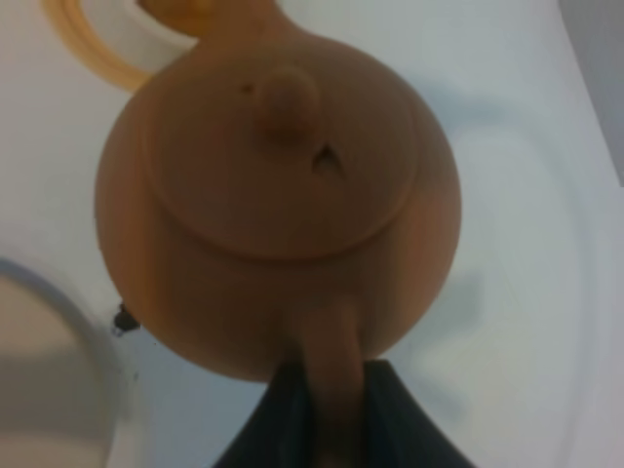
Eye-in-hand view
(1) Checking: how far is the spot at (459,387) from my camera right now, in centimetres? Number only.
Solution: 27.6
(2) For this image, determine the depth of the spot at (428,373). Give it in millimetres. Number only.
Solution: 266
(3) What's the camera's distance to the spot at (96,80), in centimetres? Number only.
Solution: 19.2
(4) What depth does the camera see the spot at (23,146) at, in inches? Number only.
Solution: 7.1
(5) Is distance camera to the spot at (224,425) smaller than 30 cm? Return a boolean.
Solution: True
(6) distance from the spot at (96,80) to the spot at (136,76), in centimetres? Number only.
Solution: 1.3
